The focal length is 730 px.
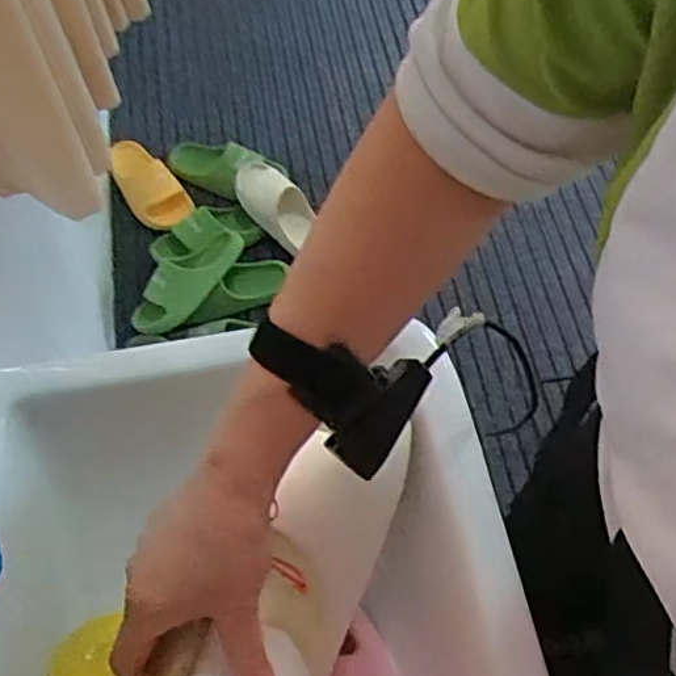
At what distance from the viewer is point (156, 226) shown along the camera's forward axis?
1.573 meters

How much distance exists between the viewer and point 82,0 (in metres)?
0.770

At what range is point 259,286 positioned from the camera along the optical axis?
1452mm

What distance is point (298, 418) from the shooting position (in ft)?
1.233

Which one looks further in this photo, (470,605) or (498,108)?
(470,605)

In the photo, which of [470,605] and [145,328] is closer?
[470,605]

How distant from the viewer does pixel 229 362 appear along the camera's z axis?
21.95 inches

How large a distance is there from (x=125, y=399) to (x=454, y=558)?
10.66 inches

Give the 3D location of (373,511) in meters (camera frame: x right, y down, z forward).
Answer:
(0.024, 0.116, 0.493)

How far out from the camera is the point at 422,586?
1.678 feet

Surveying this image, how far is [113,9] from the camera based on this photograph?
913 millimetres

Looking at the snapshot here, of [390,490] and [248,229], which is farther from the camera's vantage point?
[248,229]

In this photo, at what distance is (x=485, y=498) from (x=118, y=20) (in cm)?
77.2

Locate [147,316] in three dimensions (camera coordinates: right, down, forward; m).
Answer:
(-0.359, -0.040, 1.375)

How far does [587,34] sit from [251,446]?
0.776 ft

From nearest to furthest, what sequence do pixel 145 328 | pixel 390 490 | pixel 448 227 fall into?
pixel 448 227 → pixel 390 490 → pixel 145 328

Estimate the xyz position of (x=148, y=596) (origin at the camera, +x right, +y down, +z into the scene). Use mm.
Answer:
(-101, 139, 392)

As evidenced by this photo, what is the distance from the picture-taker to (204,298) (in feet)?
4.616

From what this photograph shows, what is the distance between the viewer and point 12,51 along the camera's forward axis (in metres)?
0.642

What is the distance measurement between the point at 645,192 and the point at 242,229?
1301 millimetres

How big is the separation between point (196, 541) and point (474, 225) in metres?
0.217

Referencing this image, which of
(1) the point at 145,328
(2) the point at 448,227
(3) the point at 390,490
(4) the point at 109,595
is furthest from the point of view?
(1) the point at 145,328

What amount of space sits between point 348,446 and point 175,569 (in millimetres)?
113
